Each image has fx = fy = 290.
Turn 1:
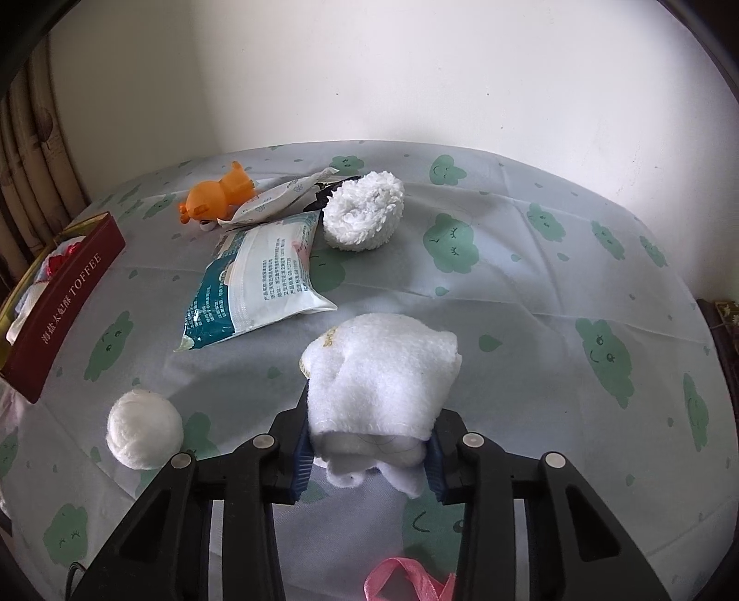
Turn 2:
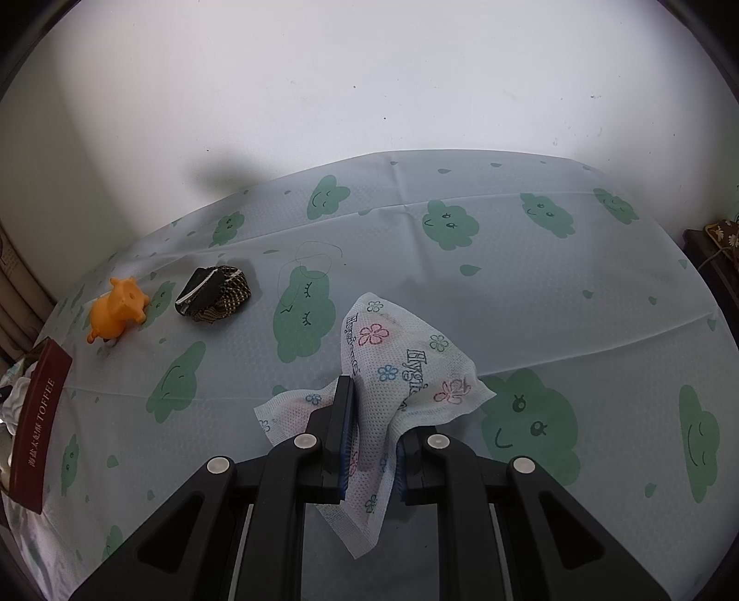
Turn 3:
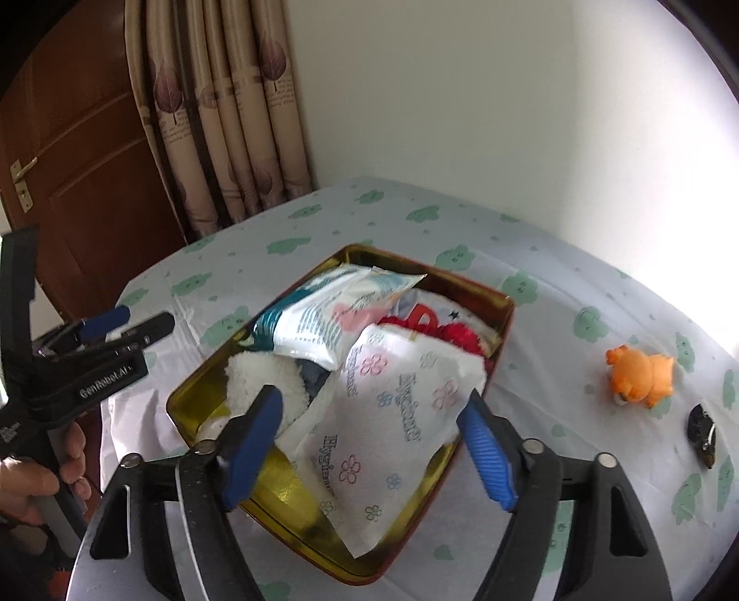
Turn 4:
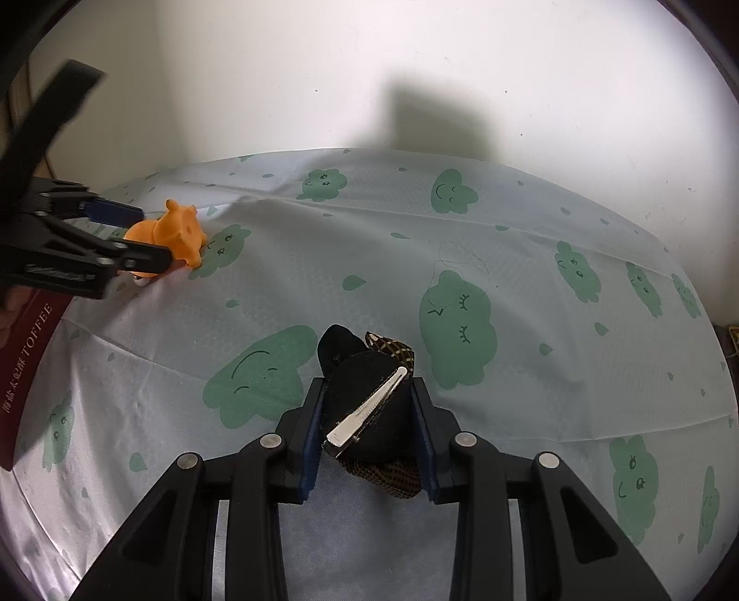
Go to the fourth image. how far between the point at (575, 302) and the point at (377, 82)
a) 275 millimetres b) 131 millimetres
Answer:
a)
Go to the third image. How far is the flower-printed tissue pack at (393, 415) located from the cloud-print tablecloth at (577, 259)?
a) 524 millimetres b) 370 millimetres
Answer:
b)
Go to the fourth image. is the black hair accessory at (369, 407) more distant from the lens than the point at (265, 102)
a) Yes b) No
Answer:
b)
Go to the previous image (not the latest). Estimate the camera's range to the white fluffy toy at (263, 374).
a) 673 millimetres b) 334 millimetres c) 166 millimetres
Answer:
c)
